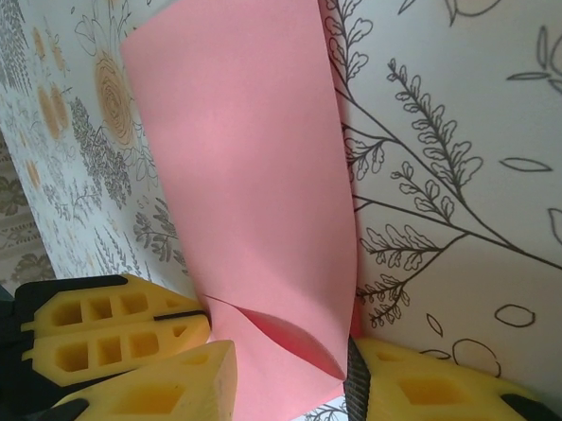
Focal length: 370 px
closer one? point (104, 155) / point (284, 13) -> point (284, 13)
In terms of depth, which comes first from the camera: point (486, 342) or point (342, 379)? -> point (486, 342)
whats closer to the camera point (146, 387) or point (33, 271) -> point (146, 387)
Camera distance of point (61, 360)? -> 12.8 centimeters
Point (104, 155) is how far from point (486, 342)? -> 20.3 centimeters
